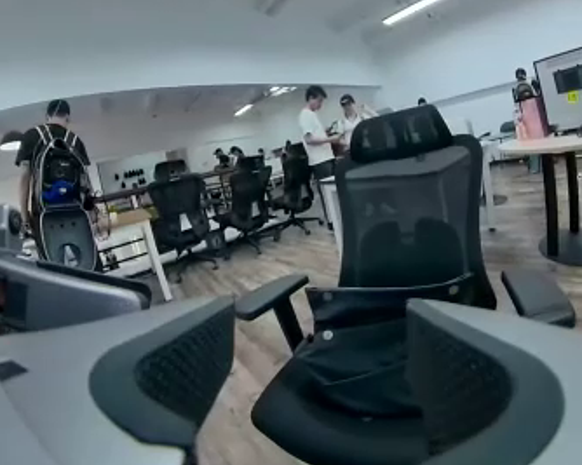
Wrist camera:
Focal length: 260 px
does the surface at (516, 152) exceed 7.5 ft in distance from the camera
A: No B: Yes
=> A
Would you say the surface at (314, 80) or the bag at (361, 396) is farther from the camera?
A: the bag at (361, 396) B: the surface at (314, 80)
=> B
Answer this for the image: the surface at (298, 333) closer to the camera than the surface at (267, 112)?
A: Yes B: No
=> A
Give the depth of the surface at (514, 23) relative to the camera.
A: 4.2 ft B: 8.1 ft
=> B
